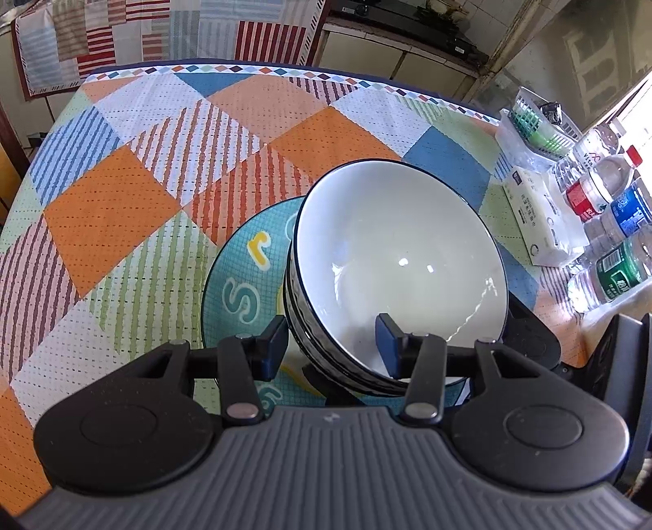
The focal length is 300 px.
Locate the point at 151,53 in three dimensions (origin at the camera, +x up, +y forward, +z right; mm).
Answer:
(763, 834, -687)

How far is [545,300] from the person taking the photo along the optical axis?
322 millimetres

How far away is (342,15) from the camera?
2.963 ft

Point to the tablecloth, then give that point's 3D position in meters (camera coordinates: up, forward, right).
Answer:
[122, 203], at (0.046, 0.239, -0.199)

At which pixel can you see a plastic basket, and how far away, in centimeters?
[534, 126], 37.4 centimeters

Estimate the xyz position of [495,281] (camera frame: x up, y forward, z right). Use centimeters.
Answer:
(-1.7, 15.0, 9.1)

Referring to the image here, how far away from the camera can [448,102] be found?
0.494 meters

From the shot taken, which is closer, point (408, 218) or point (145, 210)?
point (408, 218)

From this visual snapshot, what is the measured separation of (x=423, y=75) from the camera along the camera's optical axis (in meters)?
1.124

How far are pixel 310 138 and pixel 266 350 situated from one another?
28.9 cm

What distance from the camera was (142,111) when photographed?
0.971 feet

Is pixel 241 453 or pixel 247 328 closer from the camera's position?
pixel 241 453

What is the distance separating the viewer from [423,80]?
1150 millimetres

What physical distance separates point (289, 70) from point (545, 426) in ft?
1.602

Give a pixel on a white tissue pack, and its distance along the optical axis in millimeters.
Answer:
[537,212], 328 millimeters

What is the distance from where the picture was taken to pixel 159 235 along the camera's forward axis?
0.776ft

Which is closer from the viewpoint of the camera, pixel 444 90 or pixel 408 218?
pixel 408 218

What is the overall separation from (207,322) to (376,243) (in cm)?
11.1

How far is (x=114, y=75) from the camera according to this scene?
1.047ft

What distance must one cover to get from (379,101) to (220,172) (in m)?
0.274
